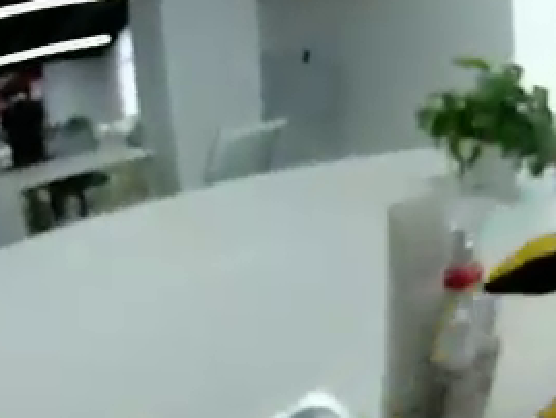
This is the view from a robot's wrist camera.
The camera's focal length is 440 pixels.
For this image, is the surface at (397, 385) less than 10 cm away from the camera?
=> No.
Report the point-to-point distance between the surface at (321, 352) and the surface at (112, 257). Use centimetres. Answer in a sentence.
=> The distance of the surface at (321, 352) from the surface at (112, 257) is about 49.4 cm.
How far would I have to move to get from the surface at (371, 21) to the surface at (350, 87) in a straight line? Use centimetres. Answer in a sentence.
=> The segment joining the surface at (371, 21) and the surface at (350, 87) has a length of 54.7 cm.
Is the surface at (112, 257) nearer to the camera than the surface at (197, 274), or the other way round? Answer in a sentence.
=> Between the surface at (197, 274) and the surface at (112, 257), the one more in the foreground is the surface at (197, 274).
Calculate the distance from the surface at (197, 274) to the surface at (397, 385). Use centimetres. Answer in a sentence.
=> The vector from the surface at (197, 274) to the surface at (397, 385) has a length of 42.4 cm.
